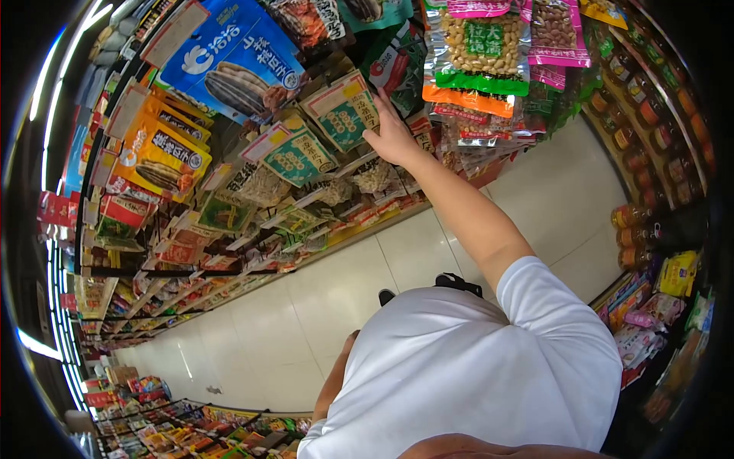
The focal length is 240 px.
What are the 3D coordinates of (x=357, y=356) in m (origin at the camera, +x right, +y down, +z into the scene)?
(-0.014, 0.211, 0.355)

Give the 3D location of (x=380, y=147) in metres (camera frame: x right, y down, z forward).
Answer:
(0.027, -0.157, 0.421)

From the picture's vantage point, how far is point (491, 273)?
1.061 ft

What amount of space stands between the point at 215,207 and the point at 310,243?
0.652 meters

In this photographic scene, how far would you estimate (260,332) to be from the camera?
180.1 cm

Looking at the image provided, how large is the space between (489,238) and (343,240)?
50.08 inches

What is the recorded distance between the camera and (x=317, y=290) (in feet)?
5.337

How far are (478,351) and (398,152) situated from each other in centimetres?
34.0

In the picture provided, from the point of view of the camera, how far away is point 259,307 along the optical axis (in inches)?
70.08

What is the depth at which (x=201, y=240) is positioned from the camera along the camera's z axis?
2.163 feet

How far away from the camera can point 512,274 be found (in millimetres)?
272

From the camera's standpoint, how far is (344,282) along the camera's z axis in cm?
157.8

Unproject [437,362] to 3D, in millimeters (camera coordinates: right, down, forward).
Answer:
(88, 161, 246)

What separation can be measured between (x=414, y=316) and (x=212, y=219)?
580mm

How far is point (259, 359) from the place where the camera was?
1.916 metres

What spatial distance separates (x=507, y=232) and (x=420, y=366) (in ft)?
0.767

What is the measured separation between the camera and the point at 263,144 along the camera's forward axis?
363mm

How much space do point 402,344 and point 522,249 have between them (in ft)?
0.782
